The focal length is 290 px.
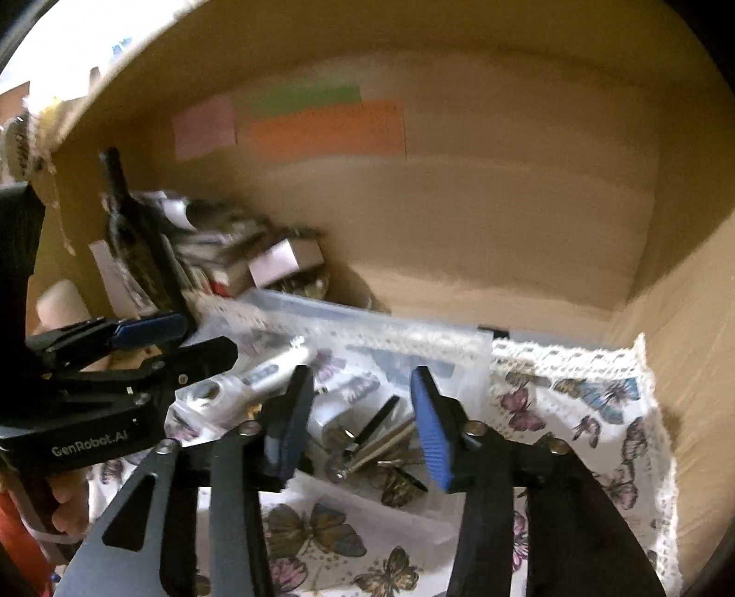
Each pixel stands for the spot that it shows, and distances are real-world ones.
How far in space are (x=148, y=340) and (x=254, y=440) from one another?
134mm

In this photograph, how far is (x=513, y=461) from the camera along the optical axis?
2.53 inches

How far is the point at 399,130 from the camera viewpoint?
271 mm

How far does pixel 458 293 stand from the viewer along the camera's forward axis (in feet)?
1.169

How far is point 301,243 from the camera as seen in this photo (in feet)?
1.127

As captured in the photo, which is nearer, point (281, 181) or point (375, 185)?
point (375, 185)

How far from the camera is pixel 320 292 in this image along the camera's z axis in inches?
13.74

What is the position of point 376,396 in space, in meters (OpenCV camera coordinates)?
(0.009, 0.094, 0.264)

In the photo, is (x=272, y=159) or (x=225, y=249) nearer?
(x=225, y=249)

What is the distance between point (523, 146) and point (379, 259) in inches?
8.89

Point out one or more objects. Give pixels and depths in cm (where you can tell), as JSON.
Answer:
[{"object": "butterfly-print cloth", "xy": [576, 406], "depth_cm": 21.8}, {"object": "clear plastic bin", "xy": [414, 336]}, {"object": "dark bottle", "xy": [141, 248], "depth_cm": 25.7}]

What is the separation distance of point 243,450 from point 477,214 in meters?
0.310

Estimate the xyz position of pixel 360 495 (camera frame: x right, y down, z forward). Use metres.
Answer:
(-0.005, 0.150, 0.181)

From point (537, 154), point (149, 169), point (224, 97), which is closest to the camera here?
point (537, 154)

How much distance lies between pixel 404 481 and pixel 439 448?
147 millimetres

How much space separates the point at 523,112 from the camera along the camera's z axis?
213 mm

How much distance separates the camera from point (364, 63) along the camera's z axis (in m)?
0.233

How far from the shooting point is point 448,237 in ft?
1.057
